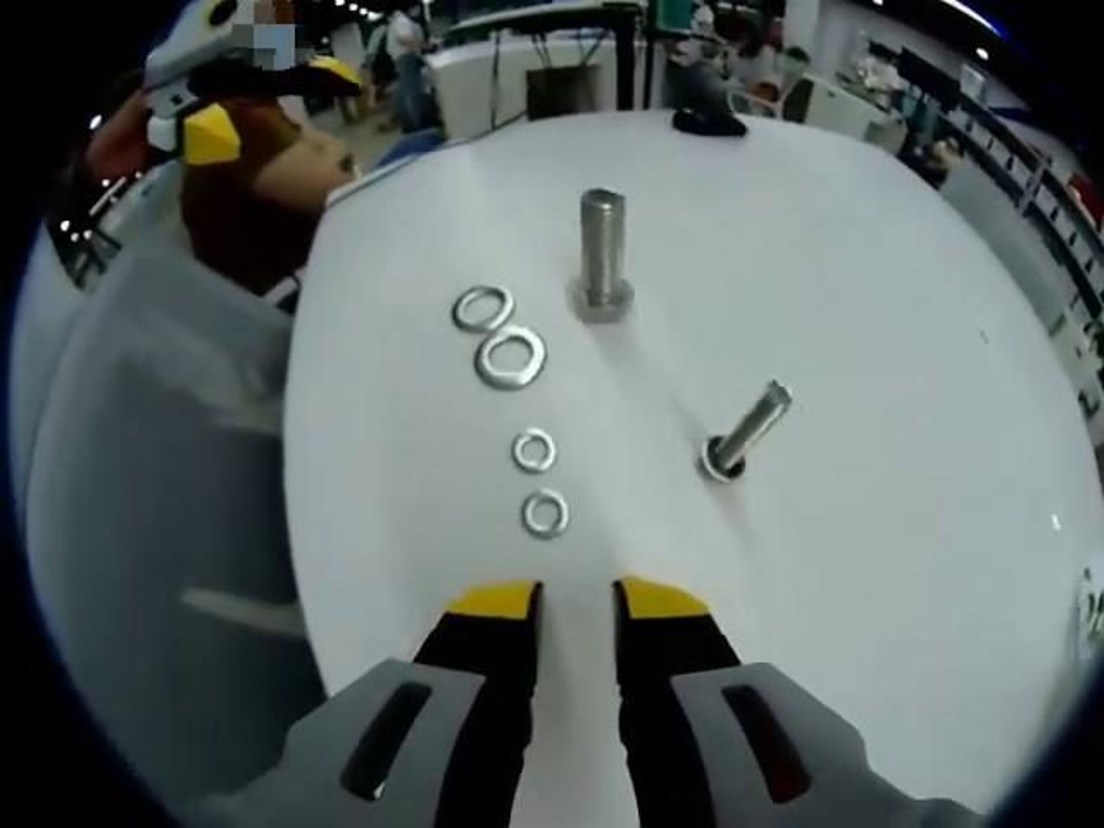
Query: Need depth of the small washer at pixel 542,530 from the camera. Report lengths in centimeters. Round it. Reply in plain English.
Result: From where the picture was taken, the small washer at pixel 542,530 is about 14 centimeters away.
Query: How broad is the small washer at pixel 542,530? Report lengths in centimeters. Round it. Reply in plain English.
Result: The small washer at pixel 542,530 has a width of 2 centimeters.
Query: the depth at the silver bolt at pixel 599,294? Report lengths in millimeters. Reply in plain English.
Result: The range from the camera to the silver bolt at pixel 599,294 is 171 millimeters.
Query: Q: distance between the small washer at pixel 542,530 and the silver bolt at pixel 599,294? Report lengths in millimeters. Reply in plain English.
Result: distance from the small washer at pixel 542,530 to the silver bolt at pixel 599,294 is roughly 113 millimeters
